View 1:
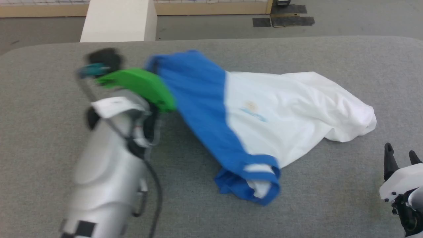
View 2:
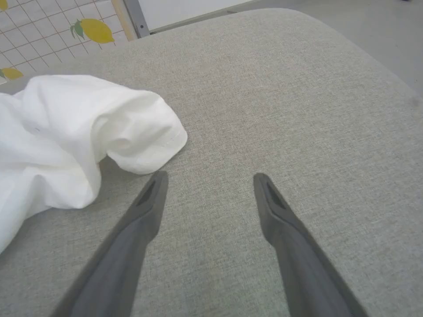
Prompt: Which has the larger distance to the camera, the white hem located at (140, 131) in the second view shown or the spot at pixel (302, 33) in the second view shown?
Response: the spot at pixel (302, 33) in the second view shown

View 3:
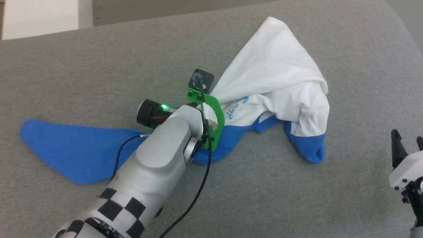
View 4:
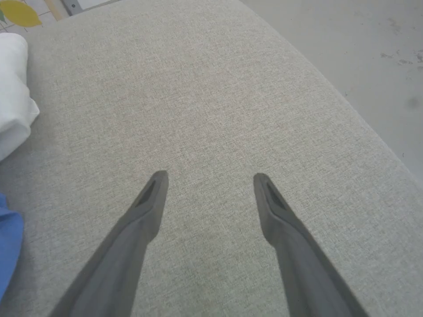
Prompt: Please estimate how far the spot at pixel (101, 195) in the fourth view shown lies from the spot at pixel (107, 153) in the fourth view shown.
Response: 35 mm

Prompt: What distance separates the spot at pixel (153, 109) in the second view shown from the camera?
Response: 158 mm

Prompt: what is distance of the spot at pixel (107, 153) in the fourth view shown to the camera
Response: 175 mm

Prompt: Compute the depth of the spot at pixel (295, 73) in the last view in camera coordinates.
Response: 237 mm

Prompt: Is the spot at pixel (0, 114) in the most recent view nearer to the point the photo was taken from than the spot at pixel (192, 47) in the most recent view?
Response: yes

